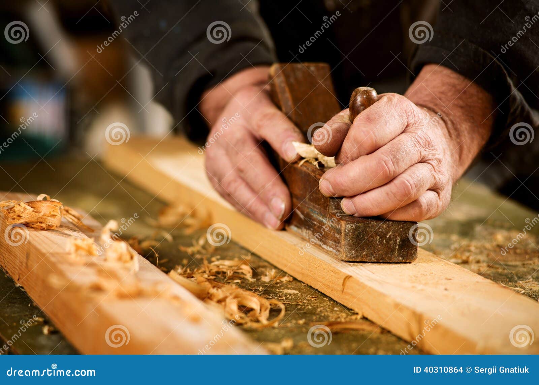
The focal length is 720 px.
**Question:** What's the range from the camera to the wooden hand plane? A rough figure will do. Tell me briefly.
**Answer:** Depth: 64 cm.

